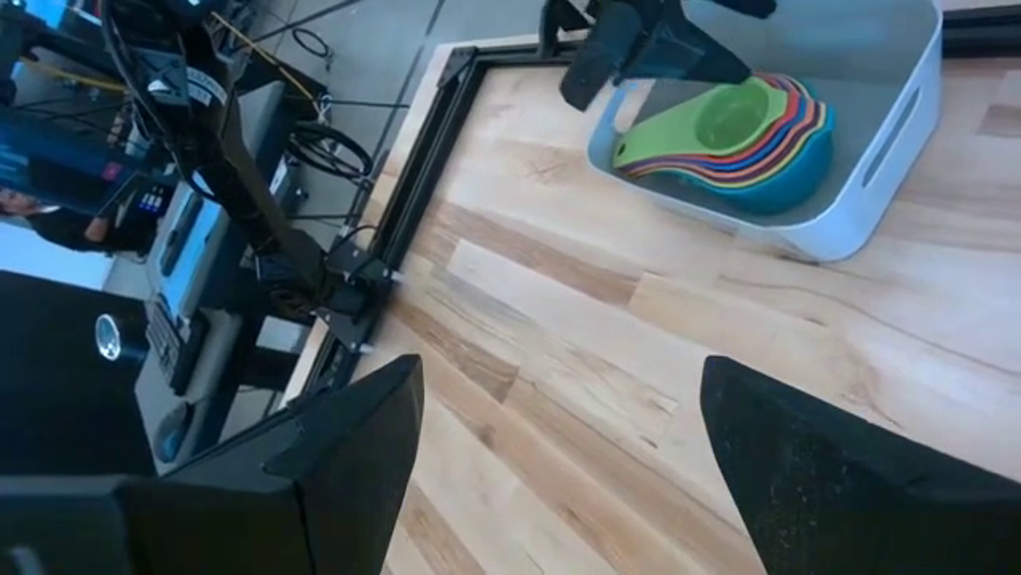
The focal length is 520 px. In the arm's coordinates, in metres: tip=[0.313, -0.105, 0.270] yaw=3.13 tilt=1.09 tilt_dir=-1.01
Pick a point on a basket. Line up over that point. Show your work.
Basket: at (886, 152)
Where the gripper would land: (901, 490)
Offset right in the image ≈ 0.054 m, ignoring height (the point only appears left of the landing spot because of the viewpoint)
Offset up in the image ≈ 0.165 m
Image right, in the arm's axes = (cos(yaw), sin(yaw)) = (cos(3.13), sin(3.13)) = (-1.000, 0.012)
Image up, in the arm's axes = (-sin(yaw), cos(yaw)) = (-0.012, -1.000)
Move = offset right * image right + offset up * image up = 0.054 * (-1.000, 0.012) + 0.165 * (-0.012, -1.000) = (-0.056, -0.164) m
Target = tip + move = (0.313, -0.105) + (-0.056, -0.164) = (0.257, -0.269) m
Distance to move = sqrt((-0.056)^2 + (-0.164)^2) = 0.173 m
Already lined up (within 0.02 m)? 0.173 >= 0.02, so no
